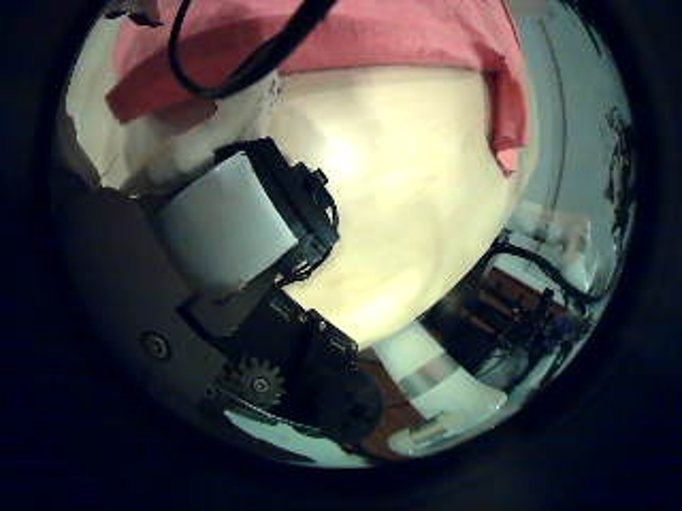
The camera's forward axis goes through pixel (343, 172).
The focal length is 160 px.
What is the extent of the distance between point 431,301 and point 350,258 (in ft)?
0.67

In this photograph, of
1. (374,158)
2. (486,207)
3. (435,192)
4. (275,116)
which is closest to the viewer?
(275,116)

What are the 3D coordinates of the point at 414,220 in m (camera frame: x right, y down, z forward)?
(0.059, 0.040, 0.124)

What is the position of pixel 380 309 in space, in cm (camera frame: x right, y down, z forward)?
(4.0, 15.0, 13.8)

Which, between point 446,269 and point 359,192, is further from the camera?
point 446,269

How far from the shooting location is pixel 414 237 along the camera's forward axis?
128 mm

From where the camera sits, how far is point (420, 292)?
0.16 meters

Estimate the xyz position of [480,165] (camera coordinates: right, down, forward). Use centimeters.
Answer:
(16.1, -0.9, 15.2)

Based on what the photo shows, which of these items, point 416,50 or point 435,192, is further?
point 435,192

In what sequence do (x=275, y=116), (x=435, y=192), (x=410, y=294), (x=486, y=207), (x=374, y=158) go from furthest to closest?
(x=486, y=207) > (x=410, y=294) > (x=435, y=192) > (x=374, y=158) > (x=275, y=116)

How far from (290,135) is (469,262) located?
0.33 meters

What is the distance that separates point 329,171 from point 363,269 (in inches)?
3.30

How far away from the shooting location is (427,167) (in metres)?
0.12

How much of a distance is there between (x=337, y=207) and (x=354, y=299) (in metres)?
0.10

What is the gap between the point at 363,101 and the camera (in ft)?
0.29

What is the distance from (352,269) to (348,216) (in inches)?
1.85

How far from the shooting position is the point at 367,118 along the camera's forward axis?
0.303ft

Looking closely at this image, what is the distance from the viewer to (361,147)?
94 mm

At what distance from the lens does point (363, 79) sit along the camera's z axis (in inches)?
3.41

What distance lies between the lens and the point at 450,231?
0.15 metres

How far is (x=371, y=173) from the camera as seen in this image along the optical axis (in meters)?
0.10

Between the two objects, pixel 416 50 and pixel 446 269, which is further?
pixel 446 269

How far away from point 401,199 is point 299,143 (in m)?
0.08
